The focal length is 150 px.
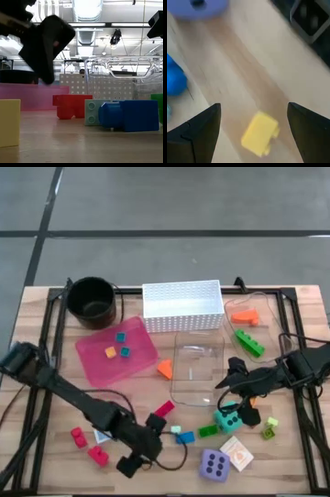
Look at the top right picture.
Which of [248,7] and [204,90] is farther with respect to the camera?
[248,7]

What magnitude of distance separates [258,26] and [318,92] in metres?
0.109

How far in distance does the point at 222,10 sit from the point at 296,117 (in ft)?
0.554

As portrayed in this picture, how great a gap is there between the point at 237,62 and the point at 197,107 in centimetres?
6.8

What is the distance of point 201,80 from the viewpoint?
0.163 m

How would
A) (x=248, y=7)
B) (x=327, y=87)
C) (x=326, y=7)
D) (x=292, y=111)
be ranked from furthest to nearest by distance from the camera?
(x=248, y=7) > (x=327, y=87) > (x=326, y=7) > (x=292, y=111)

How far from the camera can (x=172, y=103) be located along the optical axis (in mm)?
153

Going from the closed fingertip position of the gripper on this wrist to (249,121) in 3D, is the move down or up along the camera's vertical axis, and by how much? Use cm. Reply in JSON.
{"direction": "down", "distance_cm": 2.1}

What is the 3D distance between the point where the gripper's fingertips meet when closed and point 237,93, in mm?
55

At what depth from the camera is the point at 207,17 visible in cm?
18.6

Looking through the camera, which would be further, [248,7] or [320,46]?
[248,7]

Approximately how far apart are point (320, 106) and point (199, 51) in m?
0.152

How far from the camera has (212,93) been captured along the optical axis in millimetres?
159

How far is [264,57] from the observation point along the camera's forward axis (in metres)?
0.177

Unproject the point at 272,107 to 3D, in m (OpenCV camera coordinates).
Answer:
(0.026, 0.028, 0.159)

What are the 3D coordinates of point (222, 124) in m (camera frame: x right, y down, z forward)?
(-0.027, 0.044, 0.150)

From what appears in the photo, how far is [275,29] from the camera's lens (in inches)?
7.49

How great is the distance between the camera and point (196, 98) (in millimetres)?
157

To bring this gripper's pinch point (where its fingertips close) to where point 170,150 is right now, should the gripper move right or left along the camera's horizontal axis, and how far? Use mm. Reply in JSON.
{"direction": "left", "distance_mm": 29}

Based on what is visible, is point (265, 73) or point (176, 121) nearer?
point (176, 121)

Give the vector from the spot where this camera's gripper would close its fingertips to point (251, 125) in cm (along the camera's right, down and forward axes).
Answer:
(-0.3, 1.7, 1.5)

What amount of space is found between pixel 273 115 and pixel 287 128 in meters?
0.019

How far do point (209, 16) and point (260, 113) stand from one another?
0.142 metres

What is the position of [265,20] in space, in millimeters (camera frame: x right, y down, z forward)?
(23, -80, 194)

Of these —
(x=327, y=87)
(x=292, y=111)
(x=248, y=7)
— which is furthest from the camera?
(x=248, y=7)

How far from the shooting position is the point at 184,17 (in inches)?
7.07

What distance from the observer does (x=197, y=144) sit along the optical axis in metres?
0.063
